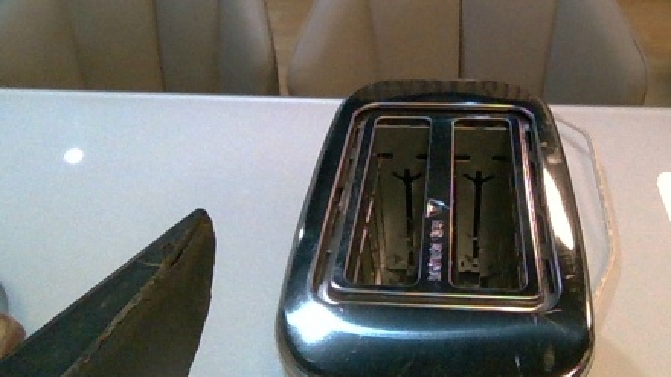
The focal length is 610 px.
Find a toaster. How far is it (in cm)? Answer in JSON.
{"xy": [435, 335], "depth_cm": 27.5}
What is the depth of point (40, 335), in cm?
7.0
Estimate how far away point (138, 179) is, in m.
0.67
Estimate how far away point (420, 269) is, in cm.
30.7
